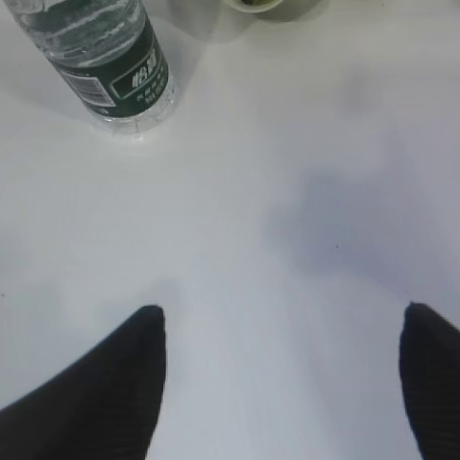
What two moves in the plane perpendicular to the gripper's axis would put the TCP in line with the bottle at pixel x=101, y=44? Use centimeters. 8.7 centimeters to the left, 6.7 centimeters up
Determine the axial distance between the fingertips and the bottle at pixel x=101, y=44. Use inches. 5.7 inches
